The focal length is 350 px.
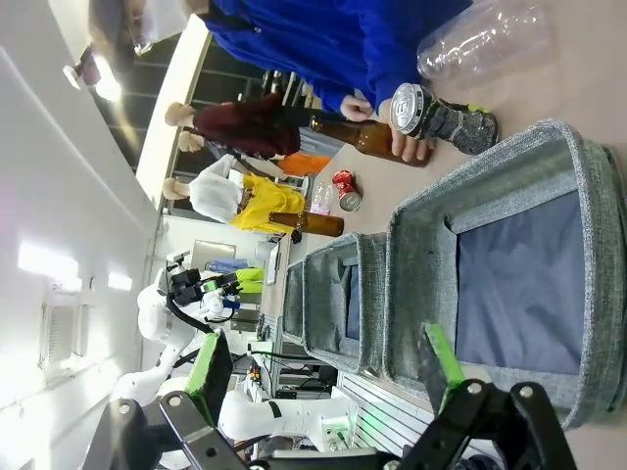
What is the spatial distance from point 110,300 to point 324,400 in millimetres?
3468

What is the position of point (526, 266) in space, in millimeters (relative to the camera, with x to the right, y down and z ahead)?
(210, 24, 311)

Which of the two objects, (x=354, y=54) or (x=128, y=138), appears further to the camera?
(x=128, y=138)

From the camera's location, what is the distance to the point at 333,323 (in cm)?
78.6

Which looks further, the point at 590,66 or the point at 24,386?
the point at 24,386

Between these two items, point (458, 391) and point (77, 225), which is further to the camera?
point (77, 225)

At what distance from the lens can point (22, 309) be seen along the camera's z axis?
1796 mm

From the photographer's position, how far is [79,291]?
2.760 m

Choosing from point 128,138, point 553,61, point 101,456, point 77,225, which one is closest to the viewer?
point 101,456

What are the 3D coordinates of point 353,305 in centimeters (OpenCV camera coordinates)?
(8.2, 13.6, 74.8)

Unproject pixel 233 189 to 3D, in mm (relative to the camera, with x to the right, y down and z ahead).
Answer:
(-621, -404, 2659)

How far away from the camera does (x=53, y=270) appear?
226.2 cm

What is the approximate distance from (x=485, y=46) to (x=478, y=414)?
0.484 meters

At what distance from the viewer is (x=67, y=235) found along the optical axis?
8.095 feet

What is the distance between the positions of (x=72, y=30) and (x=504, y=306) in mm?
3166

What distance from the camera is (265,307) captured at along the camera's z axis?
2.977m

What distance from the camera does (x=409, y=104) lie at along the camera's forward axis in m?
0.351

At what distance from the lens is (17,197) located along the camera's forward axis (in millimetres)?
1706

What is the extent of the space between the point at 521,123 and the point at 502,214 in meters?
0.107

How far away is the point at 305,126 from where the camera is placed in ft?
7.554

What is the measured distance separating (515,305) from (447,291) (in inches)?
4.61

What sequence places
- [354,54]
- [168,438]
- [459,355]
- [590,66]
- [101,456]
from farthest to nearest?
[354,54], [459,355], [590,66], [168,438], [101,456]

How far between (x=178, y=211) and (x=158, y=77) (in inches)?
83.71
